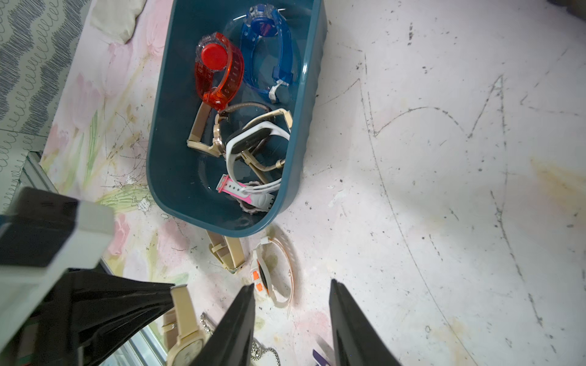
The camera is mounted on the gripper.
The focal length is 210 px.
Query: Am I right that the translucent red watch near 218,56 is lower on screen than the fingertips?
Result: No.
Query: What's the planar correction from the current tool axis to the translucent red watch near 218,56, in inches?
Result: It's 3.3 inches left and 3.9 inches up in the gripper's frame.
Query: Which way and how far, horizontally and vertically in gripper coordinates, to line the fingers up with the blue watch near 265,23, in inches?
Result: Aligning the claw with the blue watch near 265,23 in the end effector's frame takes 1.1 inches left and 5.0 inches up.
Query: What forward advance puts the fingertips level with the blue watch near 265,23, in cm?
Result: 19.3 centimetres along the approach axis.
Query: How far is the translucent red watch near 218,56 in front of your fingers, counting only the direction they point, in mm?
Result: Something like 206 millimetres.
